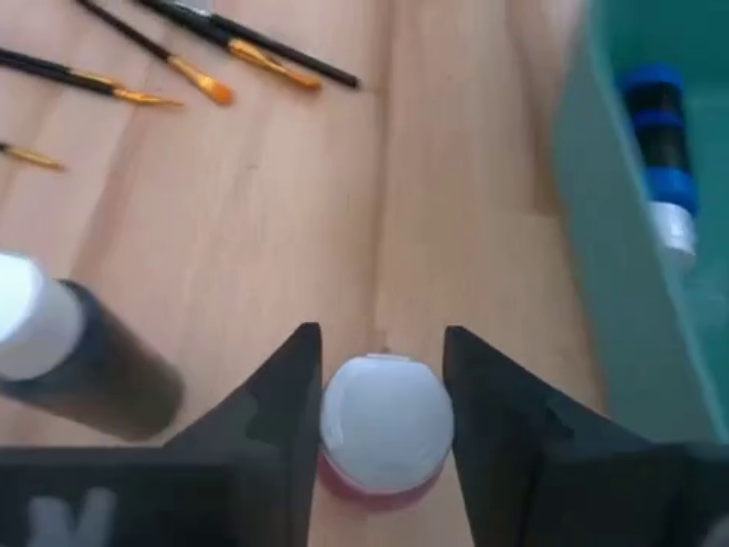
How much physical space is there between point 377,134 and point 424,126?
0.03 meters

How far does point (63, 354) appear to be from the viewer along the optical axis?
116mm

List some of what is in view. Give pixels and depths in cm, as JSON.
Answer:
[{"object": "black bottle", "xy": [38, 342], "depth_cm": 10.8}]

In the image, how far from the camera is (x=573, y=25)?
0.30 metres

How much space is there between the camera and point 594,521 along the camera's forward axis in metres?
0.05

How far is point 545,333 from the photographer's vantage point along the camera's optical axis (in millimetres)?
208

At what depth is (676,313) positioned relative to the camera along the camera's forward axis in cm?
13.4

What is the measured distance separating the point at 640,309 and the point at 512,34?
0.20 metres

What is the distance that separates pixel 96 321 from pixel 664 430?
16.4 cm

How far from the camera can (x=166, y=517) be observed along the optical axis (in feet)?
0.11

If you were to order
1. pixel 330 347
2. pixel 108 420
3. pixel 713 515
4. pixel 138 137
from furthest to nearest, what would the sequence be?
pixel 138 137 > pixel 330 347 > pixel 108 420 > pixel 713 515

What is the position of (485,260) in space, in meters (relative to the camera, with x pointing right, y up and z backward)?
(0.054, 0.006, -0.223)

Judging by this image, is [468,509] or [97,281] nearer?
[468,509]

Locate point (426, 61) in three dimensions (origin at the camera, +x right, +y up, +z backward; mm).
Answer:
(34, 120, -279)

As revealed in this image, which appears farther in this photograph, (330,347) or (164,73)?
(164,73)

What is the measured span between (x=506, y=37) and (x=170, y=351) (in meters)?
0.25

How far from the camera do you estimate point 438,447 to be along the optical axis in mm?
91

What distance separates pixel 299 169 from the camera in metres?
0.24
